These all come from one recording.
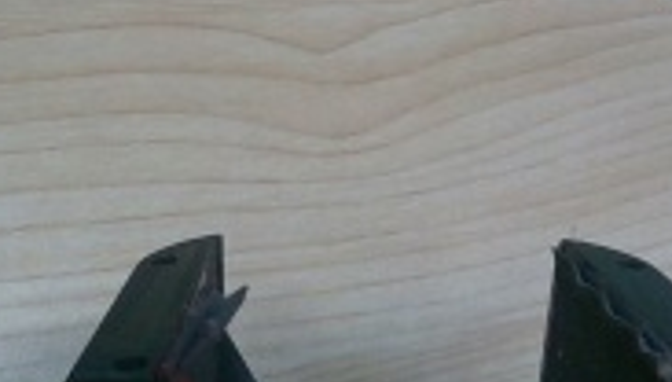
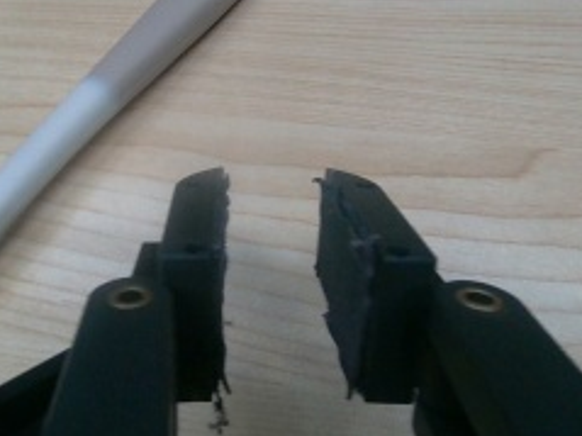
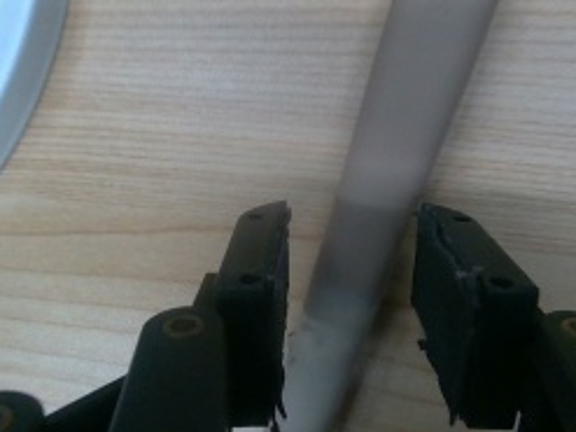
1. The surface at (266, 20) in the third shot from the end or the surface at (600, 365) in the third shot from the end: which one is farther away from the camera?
The surface at (266, 20) in the third shot from the end is more distant.
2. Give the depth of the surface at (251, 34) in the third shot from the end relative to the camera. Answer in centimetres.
Roughly 18.3 cm from the viewpoint.
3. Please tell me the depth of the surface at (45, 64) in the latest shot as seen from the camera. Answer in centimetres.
Depth: 14.5 cm.
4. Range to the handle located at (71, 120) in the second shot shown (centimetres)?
Somewhere near 15.9 cm.
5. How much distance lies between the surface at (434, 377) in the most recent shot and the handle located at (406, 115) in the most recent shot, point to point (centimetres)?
Somewhere around 6.3 cm.
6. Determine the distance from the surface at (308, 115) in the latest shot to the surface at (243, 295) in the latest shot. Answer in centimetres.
I get 7.1 cm.
